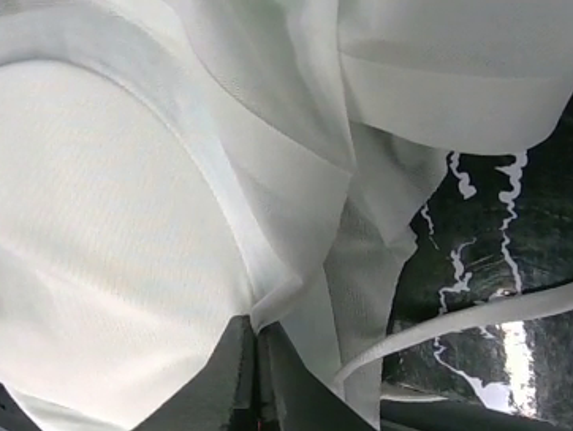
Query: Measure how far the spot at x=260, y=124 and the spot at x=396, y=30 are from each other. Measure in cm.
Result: 3.0 centimeters
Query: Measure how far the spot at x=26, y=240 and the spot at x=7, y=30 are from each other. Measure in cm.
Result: 5.5 centimeters
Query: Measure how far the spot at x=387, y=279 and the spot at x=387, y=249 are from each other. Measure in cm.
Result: 0.9 centimeters
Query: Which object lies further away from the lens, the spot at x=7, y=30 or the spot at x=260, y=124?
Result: the spot at x=7, y=30
